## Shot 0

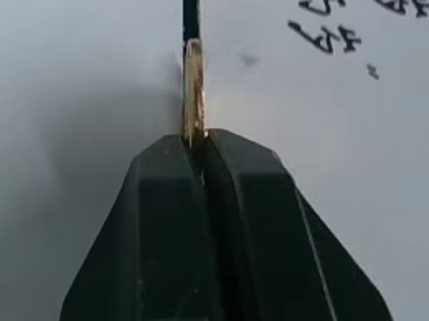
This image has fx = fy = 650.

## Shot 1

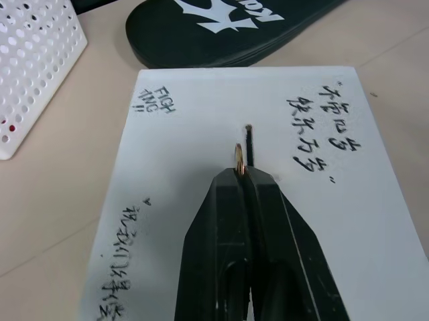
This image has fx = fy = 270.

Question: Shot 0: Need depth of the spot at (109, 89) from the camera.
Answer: The spot at (109, 89) sits about 0.116 m away.

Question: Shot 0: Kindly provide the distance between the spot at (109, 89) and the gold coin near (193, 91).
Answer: 0.017 m or so.

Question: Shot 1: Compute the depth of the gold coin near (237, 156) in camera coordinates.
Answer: I'd estimate 0.110 m.

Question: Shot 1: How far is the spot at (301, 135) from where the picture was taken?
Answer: Depth: 0.120 m.

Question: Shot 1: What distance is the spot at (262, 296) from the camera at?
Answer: 0.061 m.

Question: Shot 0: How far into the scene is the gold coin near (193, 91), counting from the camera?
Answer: About 0.110 m.

